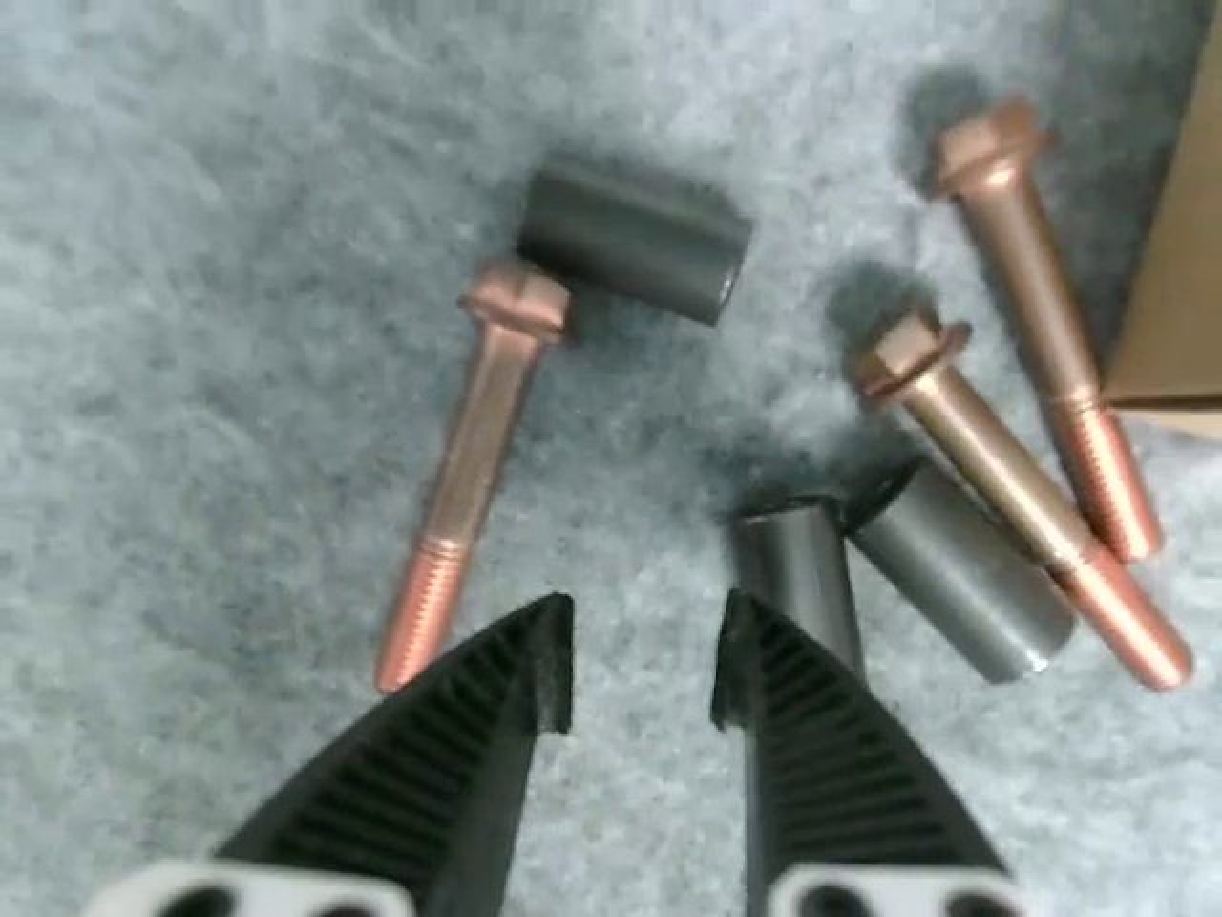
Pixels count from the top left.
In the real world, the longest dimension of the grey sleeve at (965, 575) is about 1.3 inches.
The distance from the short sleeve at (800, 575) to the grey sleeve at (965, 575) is 0.9 inches.
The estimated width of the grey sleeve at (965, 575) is 0.7 inches.
